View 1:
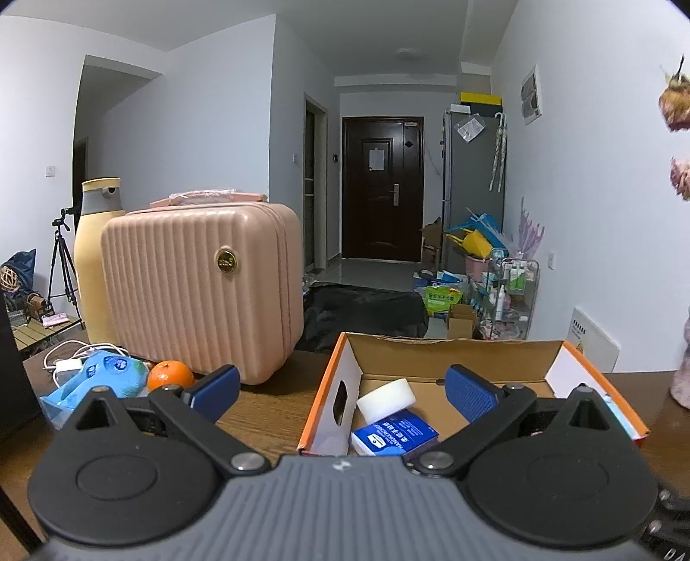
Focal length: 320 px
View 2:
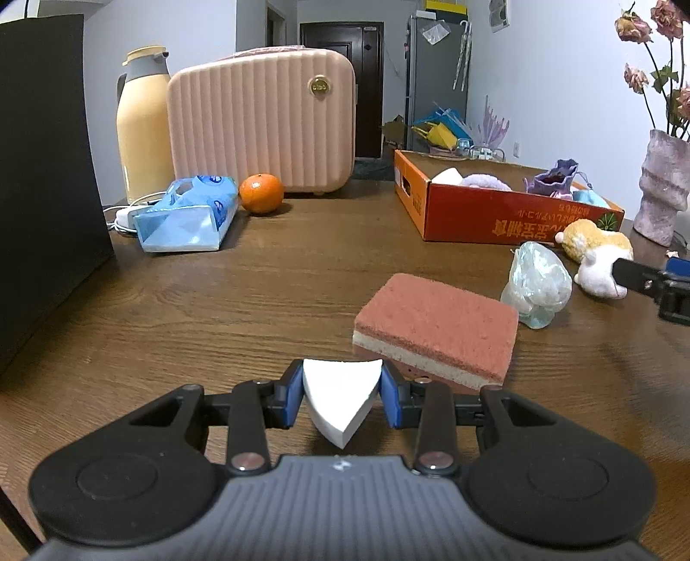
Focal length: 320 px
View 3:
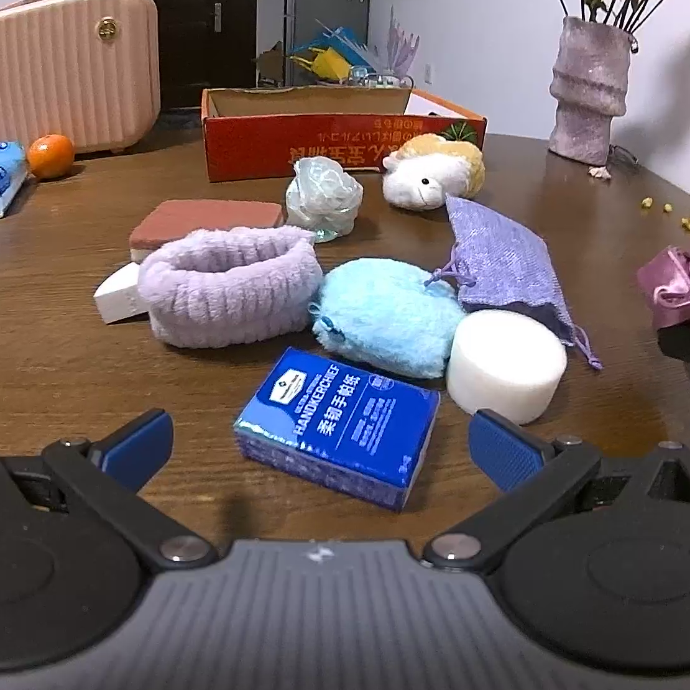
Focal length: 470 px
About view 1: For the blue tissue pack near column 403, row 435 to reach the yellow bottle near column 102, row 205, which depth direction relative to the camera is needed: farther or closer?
farther

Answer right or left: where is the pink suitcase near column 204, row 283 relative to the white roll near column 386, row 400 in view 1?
left

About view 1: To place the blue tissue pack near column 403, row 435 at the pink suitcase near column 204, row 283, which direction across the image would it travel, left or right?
left

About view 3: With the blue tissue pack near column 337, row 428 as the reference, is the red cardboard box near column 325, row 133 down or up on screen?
up

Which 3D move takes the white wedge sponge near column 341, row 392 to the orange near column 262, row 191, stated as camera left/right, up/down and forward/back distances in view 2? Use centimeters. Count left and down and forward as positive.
(10.9, -17.2, 29.2)

